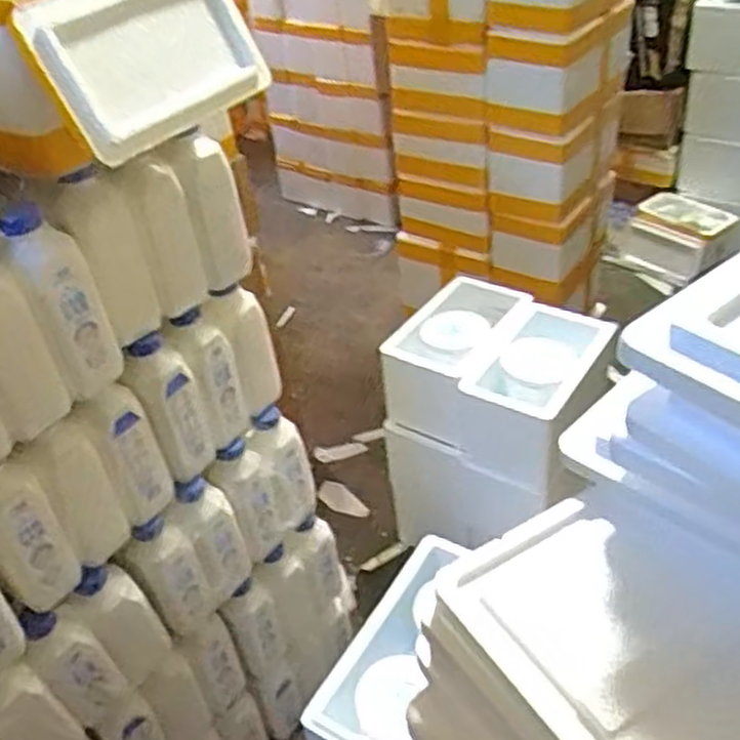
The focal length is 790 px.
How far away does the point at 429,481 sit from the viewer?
57.12 inches

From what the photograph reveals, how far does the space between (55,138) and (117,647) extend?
1.893ft

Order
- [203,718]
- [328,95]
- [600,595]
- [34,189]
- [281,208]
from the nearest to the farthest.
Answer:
1. [600,595]
2. [34,189]
3. [203,718]
4. [328,95]
5. [281,208]

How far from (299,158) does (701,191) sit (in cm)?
123.5

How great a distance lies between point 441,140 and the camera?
1.524 m

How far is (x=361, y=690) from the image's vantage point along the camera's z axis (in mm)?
1059

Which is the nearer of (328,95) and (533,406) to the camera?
(533,406)

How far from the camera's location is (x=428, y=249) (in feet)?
5.644

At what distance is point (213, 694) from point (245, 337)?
1.699ft

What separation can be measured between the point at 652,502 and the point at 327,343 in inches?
69.06

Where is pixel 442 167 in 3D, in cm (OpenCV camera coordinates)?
(14.2, -39.7, 155.0)

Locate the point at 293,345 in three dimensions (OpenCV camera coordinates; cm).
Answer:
(-20.3, -6.4, 209.7)

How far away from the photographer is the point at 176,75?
0.726 meters

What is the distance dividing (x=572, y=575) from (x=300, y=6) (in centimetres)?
214.2

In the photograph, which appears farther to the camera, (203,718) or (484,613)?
(203,718)

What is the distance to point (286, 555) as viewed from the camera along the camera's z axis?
3.822 feet

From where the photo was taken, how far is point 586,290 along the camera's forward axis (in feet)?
6.753

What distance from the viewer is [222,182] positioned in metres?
0.899

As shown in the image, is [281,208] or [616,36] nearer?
[616,36]

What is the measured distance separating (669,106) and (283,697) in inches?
74.79

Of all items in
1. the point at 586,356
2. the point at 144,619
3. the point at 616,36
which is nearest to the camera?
the point at 144,619

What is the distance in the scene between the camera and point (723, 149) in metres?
2.125

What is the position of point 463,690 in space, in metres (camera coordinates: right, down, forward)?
(0.053, 0.179, 0.443)
